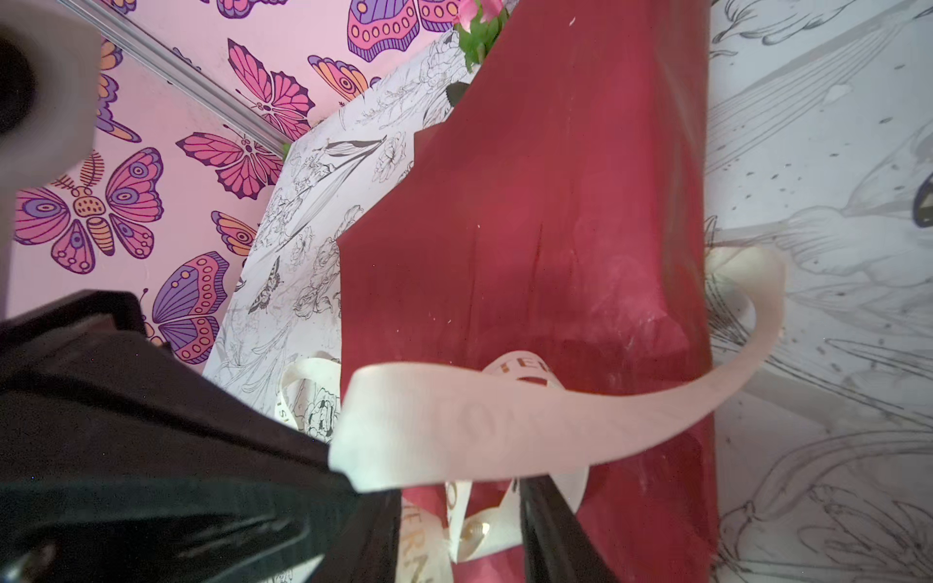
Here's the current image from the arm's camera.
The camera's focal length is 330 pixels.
Left/right offset of the red paper at x=532, y=244 with respect to the end effector (centimetres)? No need to be exact. Don't use digits. four centimetres to the right
How much farther forward along the approach axis is the red paper at x=532, y=244 than the fingertips (centimetres)? No need to be exact. Don't use digits. nine centimetres
camera view, up or down, to get the fingers pointed at the red paper at x=532, y=244 up
